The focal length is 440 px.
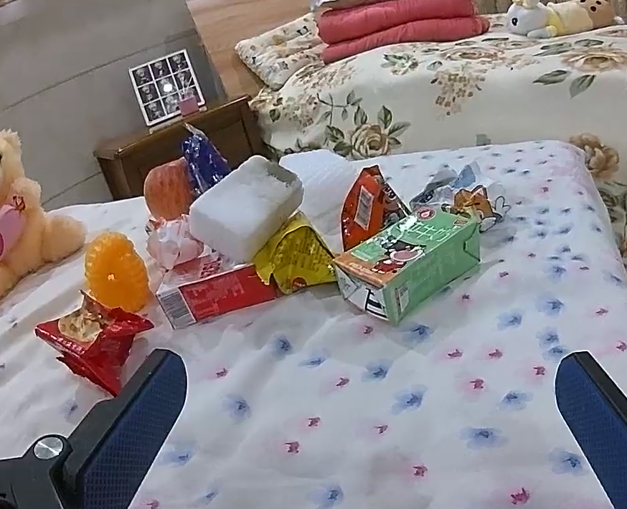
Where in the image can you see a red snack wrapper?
(95, 336)

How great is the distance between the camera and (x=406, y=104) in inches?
42.92

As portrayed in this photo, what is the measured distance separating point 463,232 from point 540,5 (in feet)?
4.04

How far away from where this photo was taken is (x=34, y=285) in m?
0.48

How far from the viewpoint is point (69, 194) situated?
1.51m

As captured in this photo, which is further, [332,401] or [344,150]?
[344,150]

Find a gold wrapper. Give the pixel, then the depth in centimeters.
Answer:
(295,257), 29.3 centimeters

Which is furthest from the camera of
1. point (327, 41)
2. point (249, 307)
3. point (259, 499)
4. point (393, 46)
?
point (327, 41)

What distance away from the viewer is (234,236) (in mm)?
277

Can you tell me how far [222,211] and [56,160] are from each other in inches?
59.69

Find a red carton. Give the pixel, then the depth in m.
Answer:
(217,297), 0.307 m

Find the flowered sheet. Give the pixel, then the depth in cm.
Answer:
(360, 451), 18.3 cm

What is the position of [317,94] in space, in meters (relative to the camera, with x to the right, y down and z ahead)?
(0.005, -0.502, 1.331)

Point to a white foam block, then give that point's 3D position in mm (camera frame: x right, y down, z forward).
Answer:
[245,211], at (-45, -28, 287)

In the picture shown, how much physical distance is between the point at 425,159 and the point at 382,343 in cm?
27.7

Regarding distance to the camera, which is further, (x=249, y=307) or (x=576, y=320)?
(x=249, y=307)

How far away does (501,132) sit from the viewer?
90.0 cm

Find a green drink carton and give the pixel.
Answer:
(407, 261)

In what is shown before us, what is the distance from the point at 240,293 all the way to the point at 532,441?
212 mm

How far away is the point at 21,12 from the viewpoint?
1.19 m

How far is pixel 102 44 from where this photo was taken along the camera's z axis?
143.6 centimetres

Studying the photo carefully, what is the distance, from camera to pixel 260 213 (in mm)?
287

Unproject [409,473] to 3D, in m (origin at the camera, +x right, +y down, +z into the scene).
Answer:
(0.037, 0.092, 0.165)
